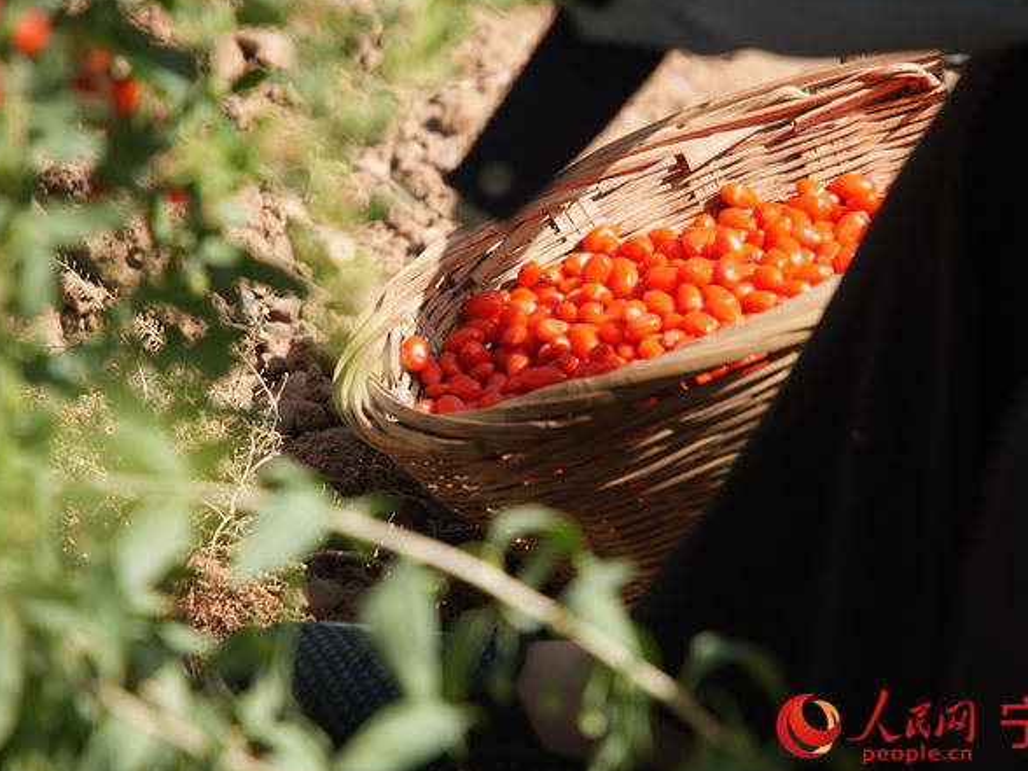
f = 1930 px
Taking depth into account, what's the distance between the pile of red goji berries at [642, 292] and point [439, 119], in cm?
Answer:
roughly 24.3 centimetres
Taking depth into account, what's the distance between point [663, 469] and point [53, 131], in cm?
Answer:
roughly 36.2 centimetres
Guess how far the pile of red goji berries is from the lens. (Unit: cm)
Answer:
roughly 95.8 centimetres
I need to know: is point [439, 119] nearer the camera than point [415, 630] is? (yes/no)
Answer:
no
